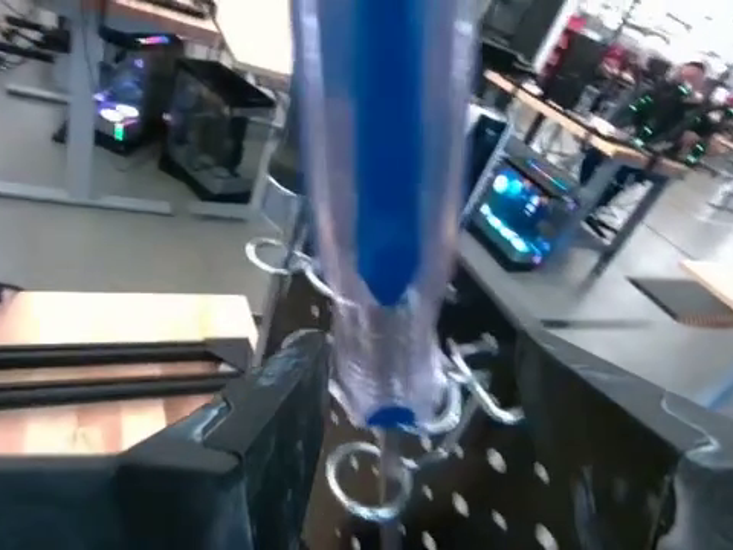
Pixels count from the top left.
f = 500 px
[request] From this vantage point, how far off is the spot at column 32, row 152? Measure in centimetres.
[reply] 213 centimetres
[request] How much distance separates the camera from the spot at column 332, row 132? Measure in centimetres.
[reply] 8 centimetres
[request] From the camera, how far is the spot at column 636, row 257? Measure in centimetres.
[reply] 363 centimetres
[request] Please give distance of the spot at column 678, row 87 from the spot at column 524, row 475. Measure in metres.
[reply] 3.45 metres
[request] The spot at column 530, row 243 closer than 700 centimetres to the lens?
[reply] yes
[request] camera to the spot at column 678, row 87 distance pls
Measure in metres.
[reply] 2.86 metres
